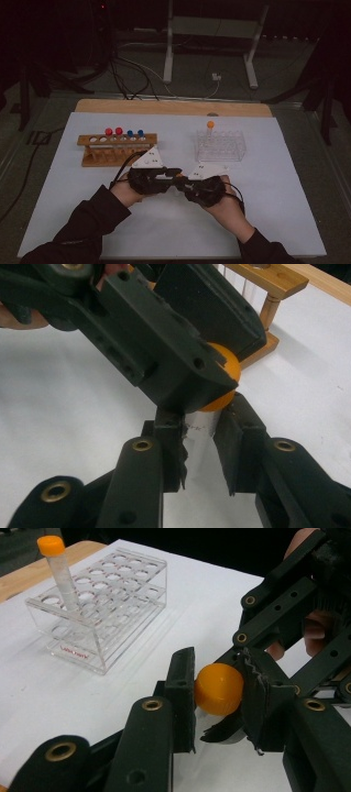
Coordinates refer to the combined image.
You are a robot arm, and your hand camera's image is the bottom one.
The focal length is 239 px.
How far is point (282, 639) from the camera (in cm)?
14.0
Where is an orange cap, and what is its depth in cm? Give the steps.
Position in the image: (217, 690)
Edge pixels: (219, 663), (219, 715)
Size in pixels = 715 - 663 = 52 px
Real size ~ 2.1 cm
Distance from the camera = focal length * real size / size in pixels = 239 * 2.1 / 52 = 9.7 cm
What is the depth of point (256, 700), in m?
0.082
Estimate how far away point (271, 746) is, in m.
0.080
